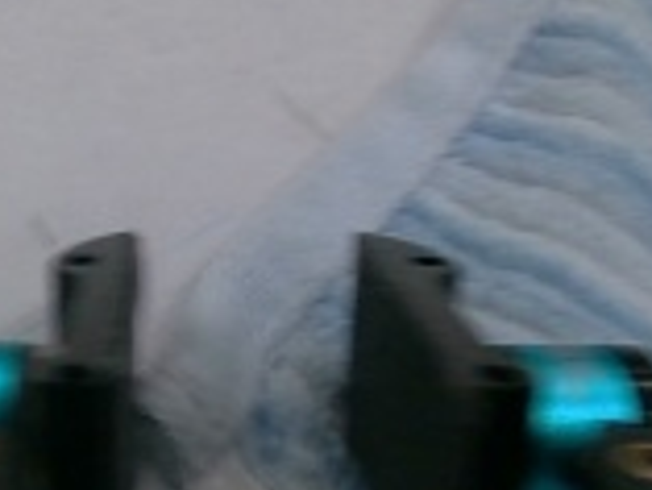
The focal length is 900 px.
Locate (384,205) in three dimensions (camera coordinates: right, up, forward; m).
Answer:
(0.007, 0.005, 0.115)

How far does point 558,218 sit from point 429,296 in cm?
3.7

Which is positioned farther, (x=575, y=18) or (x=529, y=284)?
(x=575, y=18)

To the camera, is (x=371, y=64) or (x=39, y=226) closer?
(x=39, y=226)

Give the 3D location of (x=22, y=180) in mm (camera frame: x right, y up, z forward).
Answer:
(-43, 9, 124)

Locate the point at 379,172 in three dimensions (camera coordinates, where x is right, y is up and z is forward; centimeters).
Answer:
(0.6, 0.9, 11.9)

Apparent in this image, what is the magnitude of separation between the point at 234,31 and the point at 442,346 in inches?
3.32

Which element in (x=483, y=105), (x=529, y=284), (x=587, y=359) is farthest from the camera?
(x=483, y=105)

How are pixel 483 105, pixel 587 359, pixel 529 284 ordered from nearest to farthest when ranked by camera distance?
pixel 587 359, pixel 529 284, pixel 483 105

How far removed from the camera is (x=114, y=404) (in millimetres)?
69

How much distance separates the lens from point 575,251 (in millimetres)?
113

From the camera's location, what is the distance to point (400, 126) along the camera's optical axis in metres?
0.127

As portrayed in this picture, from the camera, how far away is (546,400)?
0.077 m

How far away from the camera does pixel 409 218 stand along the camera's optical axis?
0.114 meters

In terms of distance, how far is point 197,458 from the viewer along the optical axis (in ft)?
0.292

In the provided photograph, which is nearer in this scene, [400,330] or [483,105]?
[400,330]

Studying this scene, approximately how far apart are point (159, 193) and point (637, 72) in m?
0.071

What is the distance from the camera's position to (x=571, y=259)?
11.3 centimetres

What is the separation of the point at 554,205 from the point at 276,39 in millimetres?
54

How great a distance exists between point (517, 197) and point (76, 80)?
6.6 centimetres

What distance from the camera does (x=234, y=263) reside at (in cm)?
10.3

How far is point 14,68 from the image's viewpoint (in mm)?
135
